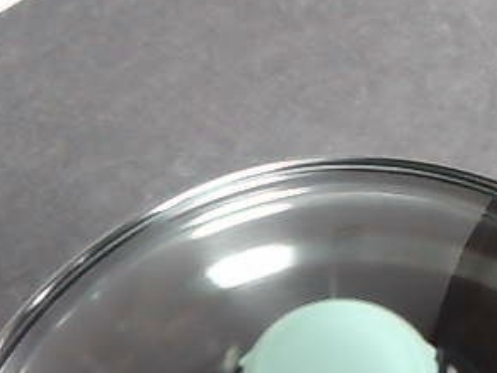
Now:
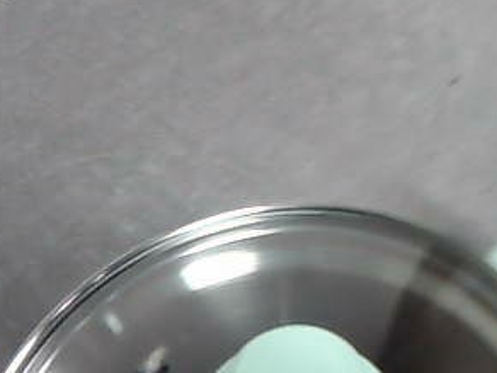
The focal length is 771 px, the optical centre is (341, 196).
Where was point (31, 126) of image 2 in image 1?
[54, 132]
